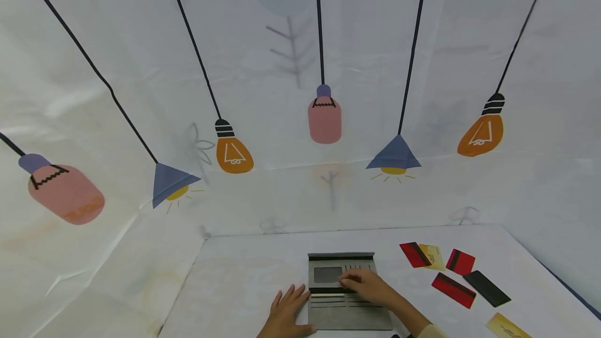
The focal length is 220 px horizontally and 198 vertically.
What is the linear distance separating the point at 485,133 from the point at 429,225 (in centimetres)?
37.0

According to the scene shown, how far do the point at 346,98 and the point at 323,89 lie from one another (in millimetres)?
55

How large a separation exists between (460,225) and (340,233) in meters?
0.40

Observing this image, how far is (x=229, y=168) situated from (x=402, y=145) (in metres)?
0.46

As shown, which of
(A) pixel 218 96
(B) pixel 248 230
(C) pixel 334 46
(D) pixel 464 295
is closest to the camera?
(C) pixel 334 46

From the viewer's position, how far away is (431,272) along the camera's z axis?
0.58 m

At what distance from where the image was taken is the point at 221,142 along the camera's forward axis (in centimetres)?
54.7

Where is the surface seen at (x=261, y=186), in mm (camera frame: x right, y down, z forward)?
(-115, 55, 629)

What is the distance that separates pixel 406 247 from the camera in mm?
659

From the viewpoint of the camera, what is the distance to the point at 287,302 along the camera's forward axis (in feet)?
1.72

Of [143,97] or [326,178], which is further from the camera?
[326,178]

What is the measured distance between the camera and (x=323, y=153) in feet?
1.83

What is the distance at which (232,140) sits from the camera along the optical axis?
1.772ft

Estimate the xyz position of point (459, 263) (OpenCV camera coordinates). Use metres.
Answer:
(0.444, 0.289, 0.600)

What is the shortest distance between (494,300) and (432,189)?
1.030ft

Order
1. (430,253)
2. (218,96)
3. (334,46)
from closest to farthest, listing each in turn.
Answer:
(334,46)
(218,96)
(430,253)

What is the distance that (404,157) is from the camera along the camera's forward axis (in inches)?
21.78

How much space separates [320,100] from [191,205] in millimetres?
510

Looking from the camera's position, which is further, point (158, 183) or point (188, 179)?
point (188, 179)

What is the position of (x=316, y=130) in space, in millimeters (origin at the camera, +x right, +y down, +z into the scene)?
(39, -105, 515)

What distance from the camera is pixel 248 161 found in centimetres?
57.3

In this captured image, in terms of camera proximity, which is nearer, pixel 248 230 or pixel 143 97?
pixel 143 97

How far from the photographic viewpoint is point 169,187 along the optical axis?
57.4 cm
